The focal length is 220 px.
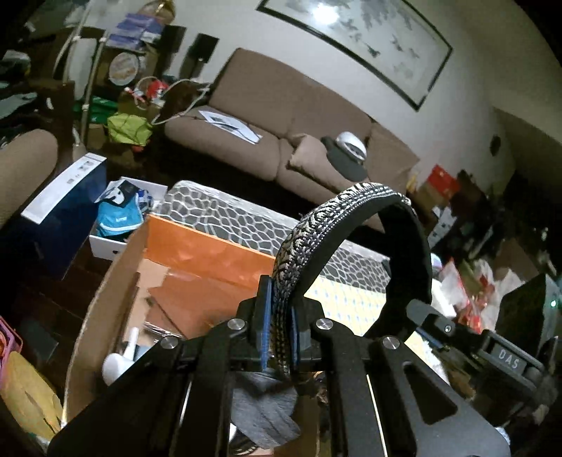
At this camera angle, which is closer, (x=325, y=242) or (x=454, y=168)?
(x=325, y=242)

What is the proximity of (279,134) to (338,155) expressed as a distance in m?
0.570

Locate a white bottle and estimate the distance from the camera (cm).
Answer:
[119, 359], 15.5 cm

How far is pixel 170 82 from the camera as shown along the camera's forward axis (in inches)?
40.94

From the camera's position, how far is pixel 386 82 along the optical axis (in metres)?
1.434

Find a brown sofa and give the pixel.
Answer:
(267, 141)

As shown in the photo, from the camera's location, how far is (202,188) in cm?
54.5

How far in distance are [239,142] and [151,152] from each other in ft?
1.709

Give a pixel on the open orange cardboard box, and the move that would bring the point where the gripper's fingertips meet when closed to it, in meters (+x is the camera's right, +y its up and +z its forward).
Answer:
(207, 253), offset (-0.108, -0.005, 0.183)

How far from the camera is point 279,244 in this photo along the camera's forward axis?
52.9 centimetres

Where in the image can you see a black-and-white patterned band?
[334,218]

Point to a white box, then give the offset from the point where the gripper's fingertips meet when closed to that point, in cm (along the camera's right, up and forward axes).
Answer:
[116, 225], offset (-56.0, 4.0, 46.3)

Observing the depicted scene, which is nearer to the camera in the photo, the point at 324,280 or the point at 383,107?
the point at 324,280

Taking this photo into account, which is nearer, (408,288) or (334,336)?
(334,336)

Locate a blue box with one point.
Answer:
(63,218)

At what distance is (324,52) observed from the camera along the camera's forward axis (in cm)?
129.3

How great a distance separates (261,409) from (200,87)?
137.8 centimetres

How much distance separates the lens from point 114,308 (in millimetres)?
199

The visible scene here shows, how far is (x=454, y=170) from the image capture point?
1988mm

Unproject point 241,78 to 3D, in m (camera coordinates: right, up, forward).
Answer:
(-0.265, 1.040, 1.246)

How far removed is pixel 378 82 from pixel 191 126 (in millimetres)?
1595

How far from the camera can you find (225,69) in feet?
4.006

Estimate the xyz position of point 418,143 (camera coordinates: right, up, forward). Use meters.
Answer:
(1.433, 0.862, 1.792)
